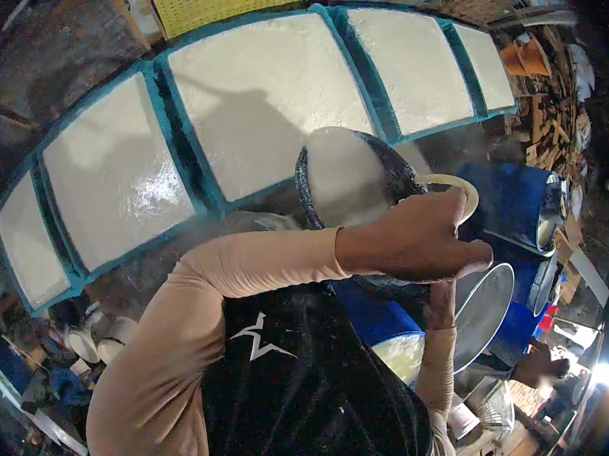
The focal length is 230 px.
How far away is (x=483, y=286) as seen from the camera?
4.158 ft

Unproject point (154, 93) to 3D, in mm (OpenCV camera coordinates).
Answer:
(-388, -357, 440)

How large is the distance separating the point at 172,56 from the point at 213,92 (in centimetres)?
18.1

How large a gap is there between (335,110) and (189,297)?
0.586m

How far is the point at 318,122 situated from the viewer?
582 millimetres

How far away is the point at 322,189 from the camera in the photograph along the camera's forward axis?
0.497 metres

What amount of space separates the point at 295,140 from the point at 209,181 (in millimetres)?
248

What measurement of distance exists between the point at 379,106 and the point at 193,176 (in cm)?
56.2

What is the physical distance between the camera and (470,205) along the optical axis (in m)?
0.228

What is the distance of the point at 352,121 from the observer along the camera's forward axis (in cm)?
60.3

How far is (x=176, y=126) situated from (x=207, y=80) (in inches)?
5.75

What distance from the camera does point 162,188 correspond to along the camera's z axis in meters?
0.523

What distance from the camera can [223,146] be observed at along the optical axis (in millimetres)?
530

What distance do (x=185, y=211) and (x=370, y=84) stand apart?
25.46 inches

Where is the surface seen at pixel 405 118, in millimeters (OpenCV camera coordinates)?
(324, -346, 630)

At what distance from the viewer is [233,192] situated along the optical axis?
571 millimetres

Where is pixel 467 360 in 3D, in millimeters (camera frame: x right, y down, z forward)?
(1427, 1137, 1391)

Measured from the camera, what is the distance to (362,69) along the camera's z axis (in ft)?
1.862
